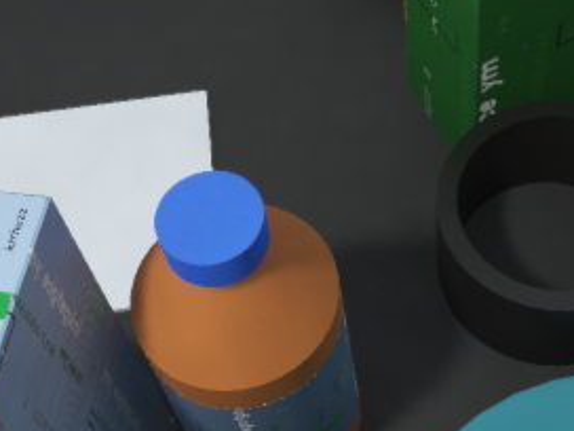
Check whether the distance from the camera to the spot at pixel (49, 413) is below 20 centimeters. -> No
Which is the more faraway one, the spot at pixel (100, 328) or the spot at pixel (475, 364)? -> spot at pixel (475, 364)
What's the depth of the spot at pixel (140, 256) in this frame, in cm? Leave out the unit. -> 49.1
